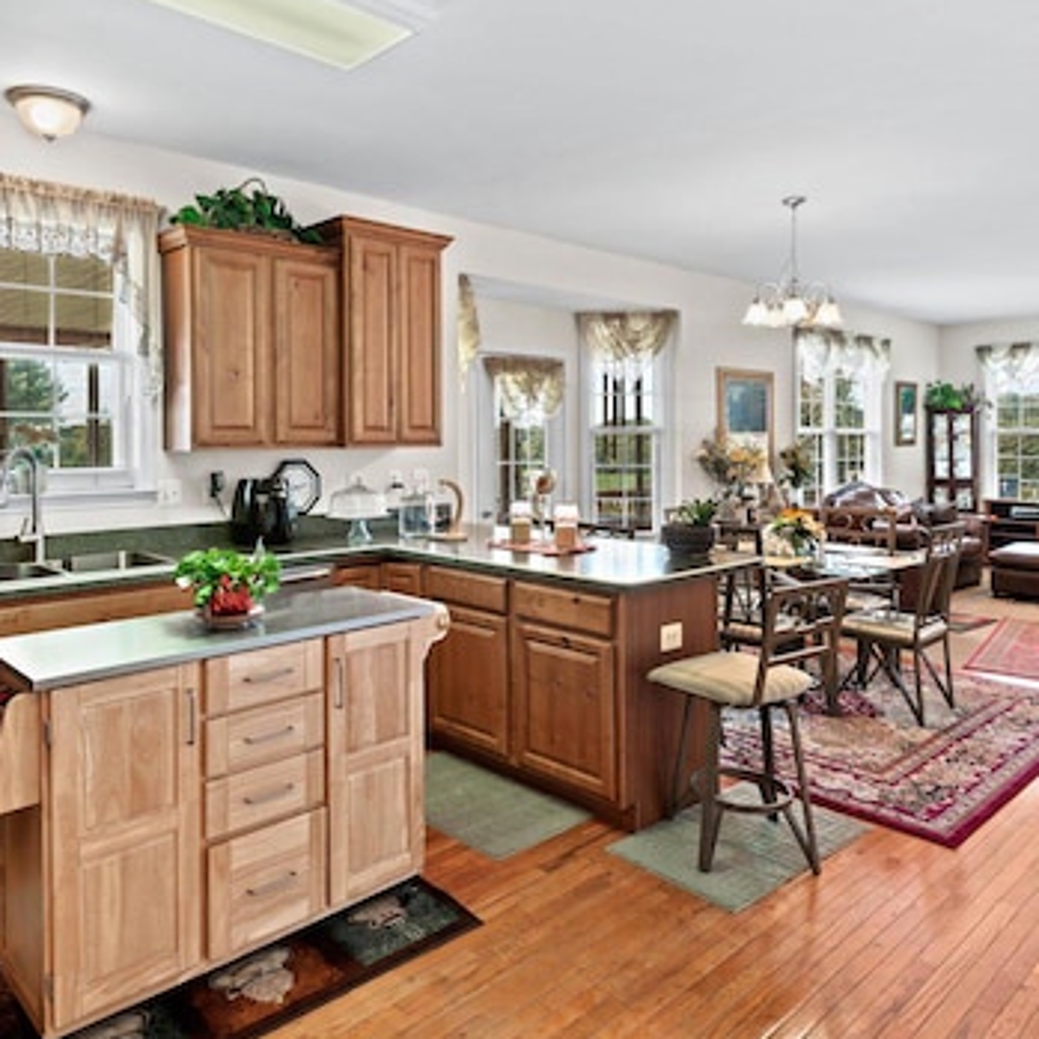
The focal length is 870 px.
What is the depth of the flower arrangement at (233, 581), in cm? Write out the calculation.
Opposite edges: (174, 580), (281, 576)
Physical span ~ 28.8 cm
Span in the image = sqrt((281 - 174)**2 + (580 - 576)**2) = 107 px
Distance from the camera = focal length * physical span / span in the image = 870 * 28.8 / 107 = 234.2 cm
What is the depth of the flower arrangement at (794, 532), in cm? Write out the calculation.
Opposite edges: (765, 533), (824, 532)
Physical span ~ 32.5 cm
Span in the image = sqrt((824 - 765)**2 + (533 - 532)**2) = 59 px
Distance from the camera = focal length * physical span / span in the image = 870 * 32.5 / 59 = 479.2 cm
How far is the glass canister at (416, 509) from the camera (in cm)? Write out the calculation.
Opposite edges: (415, 471), (417, 538)
Physical span ~ 33.9 cm
Span in the image = sqrt((417 - 415)**2 + (538 - 471)**2) = 67 px
Distance from the camera = focal length * physical span / span in the image = 870 * 33.9 / 67 = 440.2 cm
